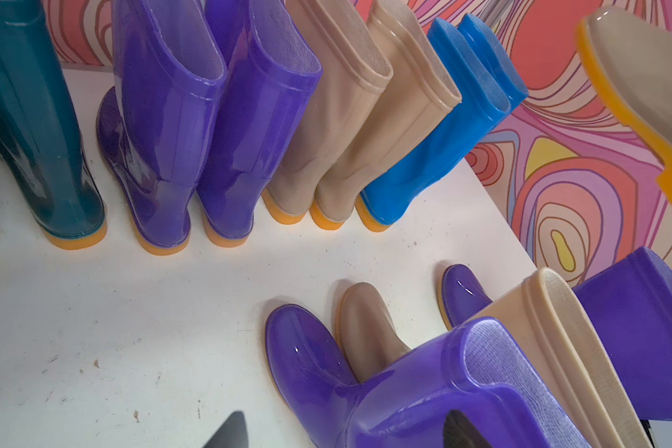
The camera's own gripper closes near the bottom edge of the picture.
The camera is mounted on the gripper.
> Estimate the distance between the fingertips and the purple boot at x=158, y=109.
about 8.5 inches
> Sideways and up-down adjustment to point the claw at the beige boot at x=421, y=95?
3.2 inches right / 2.8 inches up
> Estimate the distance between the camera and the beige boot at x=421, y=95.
about 13.2 inches
